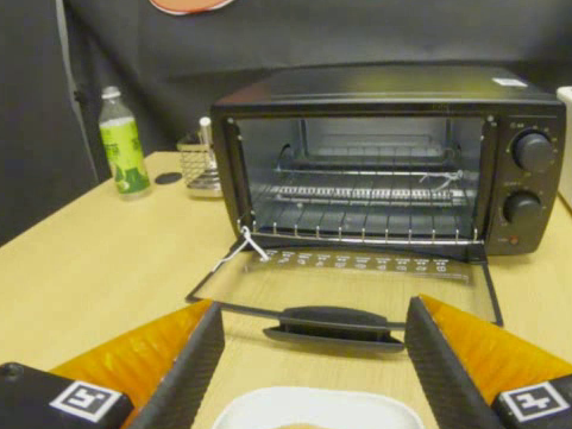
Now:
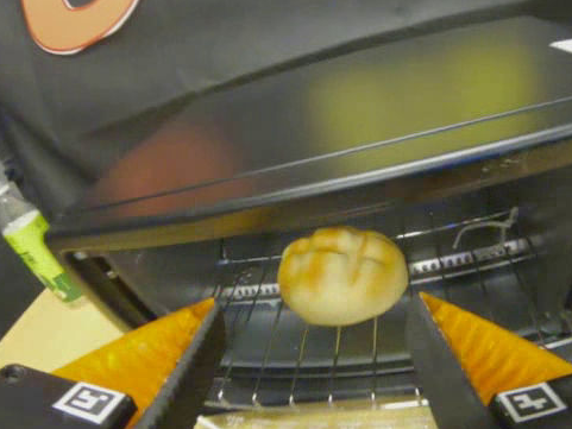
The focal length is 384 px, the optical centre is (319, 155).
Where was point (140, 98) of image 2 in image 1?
[223, 62]
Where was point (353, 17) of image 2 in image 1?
[393, 44]
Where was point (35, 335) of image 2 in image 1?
[87, 210]
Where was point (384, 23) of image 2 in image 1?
[413, 52]
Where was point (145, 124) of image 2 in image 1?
[219, 82]
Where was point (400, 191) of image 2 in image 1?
[394, 110]
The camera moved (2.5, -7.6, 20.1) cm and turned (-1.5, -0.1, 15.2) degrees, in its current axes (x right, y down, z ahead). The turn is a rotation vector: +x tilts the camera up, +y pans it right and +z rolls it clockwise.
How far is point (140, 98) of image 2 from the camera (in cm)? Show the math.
Same point in image 1: (223, 62)
Lens distortion: too large to triangulate
Depth: about 52.4 cm
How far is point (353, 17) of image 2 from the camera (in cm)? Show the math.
Same point in image 1: (393, 44)
Lens distortion: too large to triangulate
Depth: about 46.9 cm
